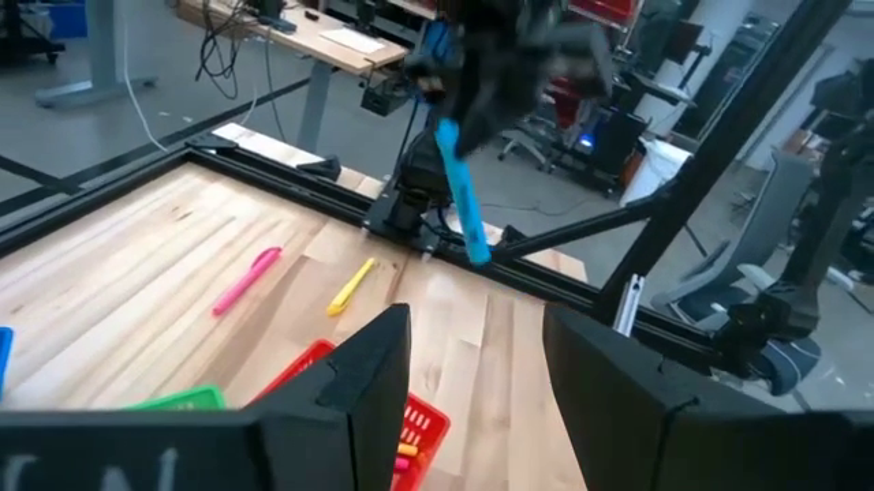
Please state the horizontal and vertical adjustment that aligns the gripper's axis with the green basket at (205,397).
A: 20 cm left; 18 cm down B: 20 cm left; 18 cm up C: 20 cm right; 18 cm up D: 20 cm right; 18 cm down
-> A
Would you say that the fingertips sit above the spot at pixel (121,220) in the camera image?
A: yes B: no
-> B
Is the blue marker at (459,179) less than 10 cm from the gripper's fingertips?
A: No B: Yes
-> A
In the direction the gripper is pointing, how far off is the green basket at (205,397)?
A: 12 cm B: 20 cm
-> B
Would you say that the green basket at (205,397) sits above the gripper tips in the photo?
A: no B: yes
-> A
